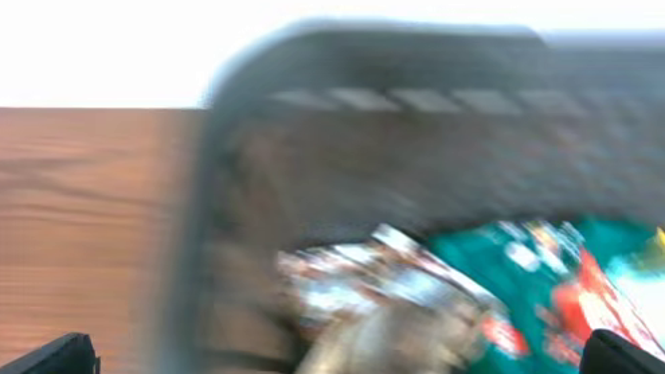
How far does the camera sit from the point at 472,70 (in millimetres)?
252

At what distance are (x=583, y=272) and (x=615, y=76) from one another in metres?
0.15

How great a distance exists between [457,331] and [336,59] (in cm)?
23.5

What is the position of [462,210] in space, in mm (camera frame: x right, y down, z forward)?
(111, 20, 382)

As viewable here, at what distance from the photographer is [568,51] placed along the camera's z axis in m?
0.25

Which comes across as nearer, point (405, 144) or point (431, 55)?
point (431, 55)

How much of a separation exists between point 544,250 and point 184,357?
11.00 inches

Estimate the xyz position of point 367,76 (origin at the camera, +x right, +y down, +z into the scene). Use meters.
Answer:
(0.019, -0.062, 0.252)

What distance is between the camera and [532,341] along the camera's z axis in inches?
12.85

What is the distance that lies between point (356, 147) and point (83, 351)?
24.2cm

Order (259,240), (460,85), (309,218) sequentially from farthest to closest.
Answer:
(309,218)
(259,240)
(460,85)

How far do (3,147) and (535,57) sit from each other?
584 millimetres

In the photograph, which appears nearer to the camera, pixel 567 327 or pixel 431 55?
pixel 431 55

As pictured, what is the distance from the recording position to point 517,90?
10.47 inches

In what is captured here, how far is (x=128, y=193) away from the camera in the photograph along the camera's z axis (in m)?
0.49

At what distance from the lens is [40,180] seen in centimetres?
49.5

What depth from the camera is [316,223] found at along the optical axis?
39.6 cm

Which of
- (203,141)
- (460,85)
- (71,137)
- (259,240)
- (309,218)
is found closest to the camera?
(203,141)

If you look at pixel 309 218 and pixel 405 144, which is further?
pixel 309 218

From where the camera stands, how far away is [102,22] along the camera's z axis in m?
0.43

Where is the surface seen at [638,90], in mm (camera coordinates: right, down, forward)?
(181, -57, 273)

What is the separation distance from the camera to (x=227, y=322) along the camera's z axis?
232 mm

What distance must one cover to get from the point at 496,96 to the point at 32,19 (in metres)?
0.45
